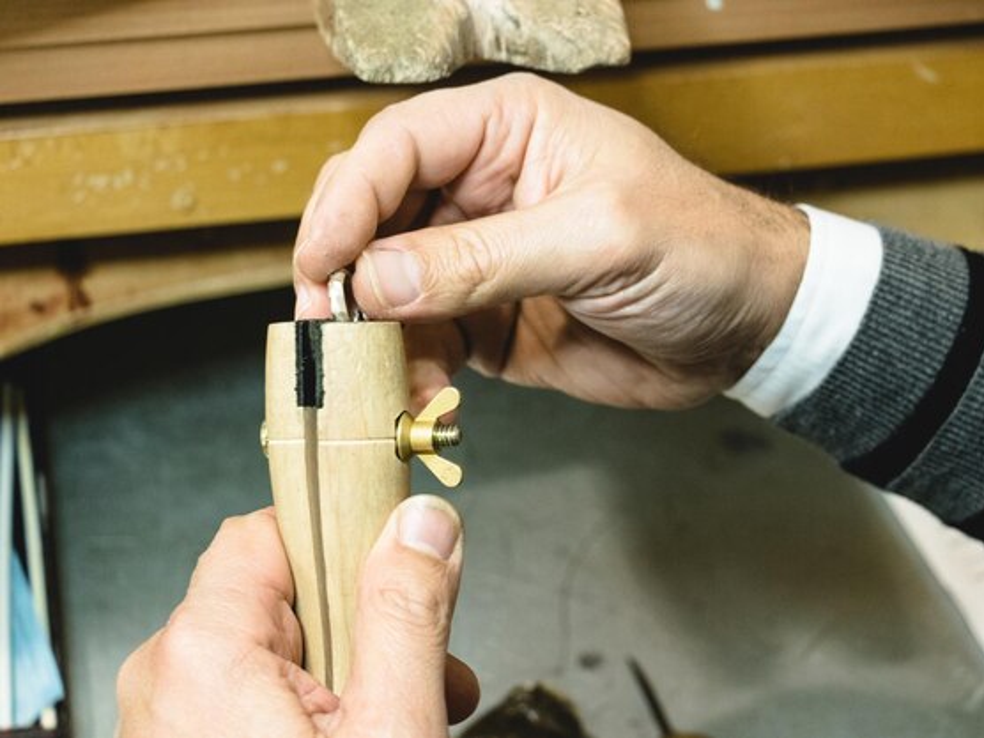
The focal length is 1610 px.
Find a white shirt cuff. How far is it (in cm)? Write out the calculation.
Pixel: (816, 314)
Edge pixels: (763, 416), (864, 223)
Size in the image = √((864 − 763)² + (416 − 223)²) = 218 px
Actual size ≈ 6.1 cm
Distance = focal length × actual size ÷ size in the image = 1610 × 6.1 ÷ 218 = 45.1 cm
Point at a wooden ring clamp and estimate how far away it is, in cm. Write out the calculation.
Pixel: (340, 461)
Edge pixels: (330, 687), (344, 273)
Size in the image = √((344 − 330)² + (687 − 273)²) = 414 px
Actual size ≈ 9.7 cm
Distance = focal length × actual size ÷ size in the image = 1610 × 9.7 ÷ 414 = 37.7 cm
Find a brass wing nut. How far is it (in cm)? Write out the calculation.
Pixel: (432, 436)
Edge pixels: (436, 395), (443, 484)
Size in the image = √((443 − 436)² + (484 − 395)²) = 89 px
Actual size ≈ 2.1 cm
Distance = focal length × actual size ÷ size in the image = 1610 × 2.1 ÷ 89 = 38.0 cm
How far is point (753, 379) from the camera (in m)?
0.475
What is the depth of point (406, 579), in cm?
36.4
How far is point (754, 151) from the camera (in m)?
0.503
